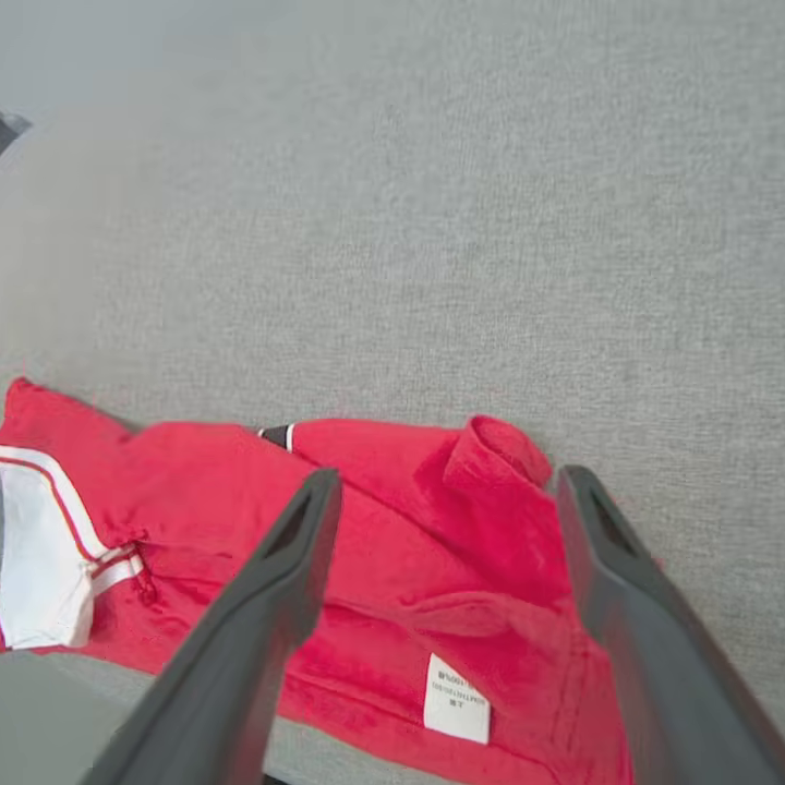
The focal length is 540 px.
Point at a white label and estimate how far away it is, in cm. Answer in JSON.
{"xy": [457, 698], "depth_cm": 18.9}
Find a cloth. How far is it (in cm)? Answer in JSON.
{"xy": [398, 545], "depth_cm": 19.6}
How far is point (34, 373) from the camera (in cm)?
38.8
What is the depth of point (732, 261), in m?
0.193
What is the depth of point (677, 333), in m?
0.195
